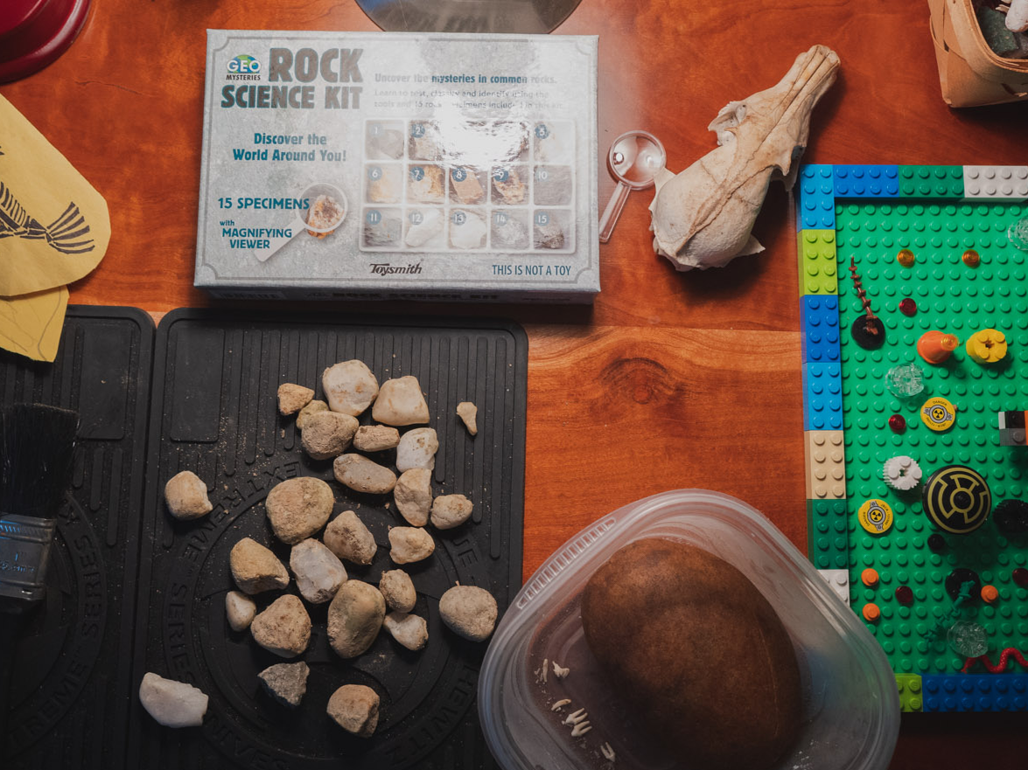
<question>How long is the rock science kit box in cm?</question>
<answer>18.2</answer>
